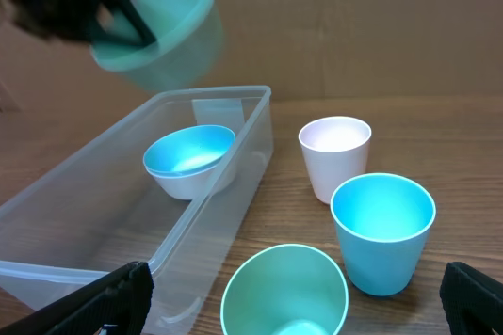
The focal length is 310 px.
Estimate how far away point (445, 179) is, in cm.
37.1
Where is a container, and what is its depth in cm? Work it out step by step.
Pixel: (94, 219)
Edge pixels: (67, 159), (233, 237)
Span in the image = √((233 − 67)² + (237 − 159)²) = 183 px
Actual span ≈ 19.9 cm
Depth = focal length × actual span ÷ span in the image = 310 × 19.9 ÷ 183 = 33.7 cm
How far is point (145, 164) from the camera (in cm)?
37.5
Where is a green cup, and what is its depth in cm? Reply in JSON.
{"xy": [285, 301], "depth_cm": 23.0}
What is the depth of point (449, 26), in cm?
50.2
